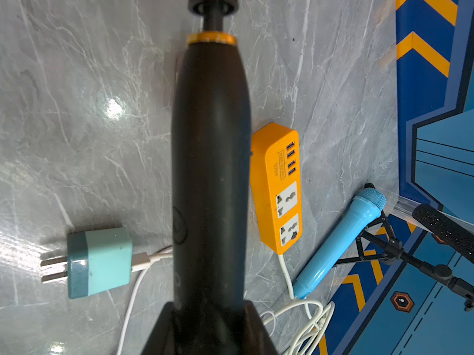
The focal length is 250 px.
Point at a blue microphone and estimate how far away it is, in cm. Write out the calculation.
Location: (367, 205)
Opposite edges: (293, 289), (379, 192)
Size in pixels = sqrt((379 - 293)**2 + (289 - 192)**2) = 130 px
Actual size ~ 22.8 cm
Distance from the camera = focal length * actual size / size in pixels = 250 * 22.8 / 130 = 43.8 cm
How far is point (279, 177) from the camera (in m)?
0.265
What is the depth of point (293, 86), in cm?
27.2
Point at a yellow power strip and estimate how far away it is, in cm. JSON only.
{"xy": [274, 176], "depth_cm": 25.9}
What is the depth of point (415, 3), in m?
0.349
